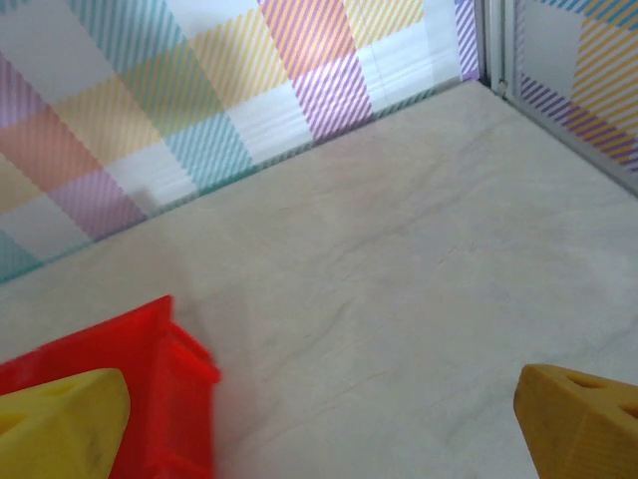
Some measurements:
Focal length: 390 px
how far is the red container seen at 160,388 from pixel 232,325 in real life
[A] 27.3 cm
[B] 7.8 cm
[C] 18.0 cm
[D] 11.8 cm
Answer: D
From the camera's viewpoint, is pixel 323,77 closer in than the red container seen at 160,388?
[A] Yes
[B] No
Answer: B
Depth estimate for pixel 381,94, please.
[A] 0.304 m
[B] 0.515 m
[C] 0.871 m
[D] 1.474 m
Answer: B
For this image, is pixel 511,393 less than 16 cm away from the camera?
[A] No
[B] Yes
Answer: A
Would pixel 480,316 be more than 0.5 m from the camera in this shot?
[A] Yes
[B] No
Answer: B
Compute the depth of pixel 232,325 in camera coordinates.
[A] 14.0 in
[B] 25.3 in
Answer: A
